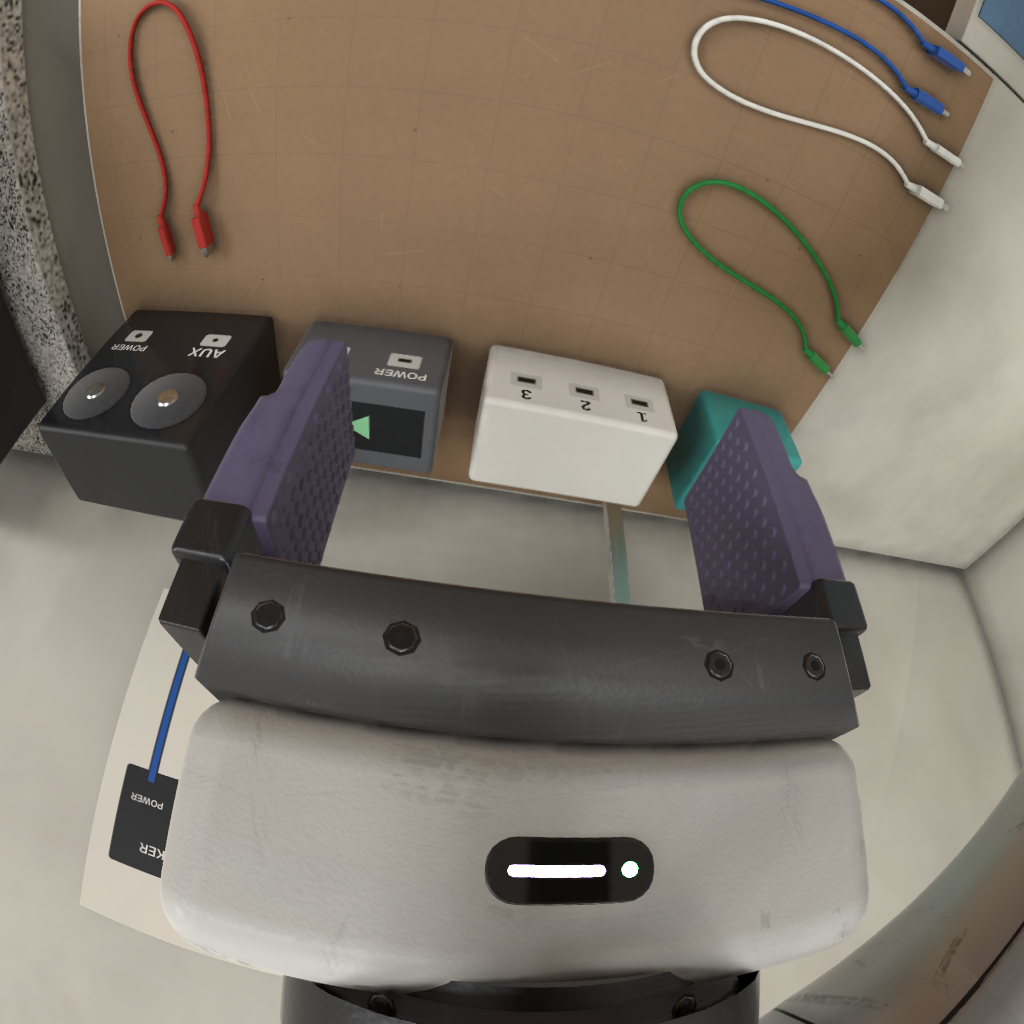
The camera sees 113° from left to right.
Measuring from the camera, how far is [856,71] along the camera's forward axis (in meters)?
0.199

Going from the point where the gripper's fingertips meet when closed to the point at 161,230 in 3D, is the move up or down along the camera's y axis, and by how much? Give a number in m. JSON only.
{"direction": "up", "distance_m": 0.199}

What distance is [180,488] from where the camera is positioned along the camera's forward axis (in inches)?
12.41

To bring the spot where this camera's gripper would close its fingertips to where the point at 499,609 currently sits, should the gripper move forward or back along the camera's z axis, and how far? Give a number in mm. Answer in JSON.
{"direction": "back", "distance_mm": 62}

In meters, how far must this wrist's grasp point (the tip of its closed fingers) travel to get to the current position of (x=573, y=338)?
0.297

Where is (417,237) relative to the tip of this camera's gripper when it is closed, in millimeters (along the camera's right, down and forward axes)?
(-74, -176, 205)

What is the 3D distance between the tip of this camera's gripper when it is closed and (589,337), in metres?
0.298

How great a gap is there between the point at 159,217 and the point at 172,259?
39 mm

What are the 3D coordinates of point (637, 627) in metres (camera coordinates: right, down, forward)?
(0.017, 0.016, 0.069)

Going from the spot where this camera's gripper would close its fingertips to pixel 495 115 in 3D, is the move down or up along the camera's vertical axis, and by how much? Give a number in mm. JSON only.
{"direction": "up", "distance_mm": 229}

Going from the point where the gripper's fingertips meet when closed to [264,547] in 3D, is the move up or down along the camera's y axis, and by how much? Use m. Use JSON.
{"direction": "down", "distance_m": 0.028}

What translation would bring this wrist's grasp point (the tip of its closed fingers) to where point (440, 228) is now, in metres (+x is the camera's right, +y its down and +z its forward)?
(-0.057, -0.179, 0.199)

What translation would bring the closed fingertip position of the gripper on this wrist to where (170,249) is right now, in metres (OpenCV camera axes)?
(-0.279, -0.188, 0.187)

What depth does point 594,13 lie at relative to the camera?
204 millimetres

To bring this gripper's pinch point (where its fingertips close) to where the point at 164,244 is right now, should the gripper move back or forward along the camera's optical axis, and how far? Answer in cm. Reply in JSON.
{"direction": "forward", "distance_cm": 18.1}

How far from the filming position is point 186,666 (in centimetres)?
32.0

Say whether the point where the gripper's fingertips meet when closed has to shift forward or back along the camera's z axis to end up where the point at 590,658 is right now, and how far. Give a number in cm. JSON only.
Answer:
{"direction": "back", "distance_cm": 6.5}

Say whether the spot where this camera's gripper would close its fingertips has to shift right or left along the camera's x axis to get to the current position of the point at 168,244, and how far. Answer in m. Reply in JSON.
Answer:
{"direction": "left", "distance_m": 0.279}
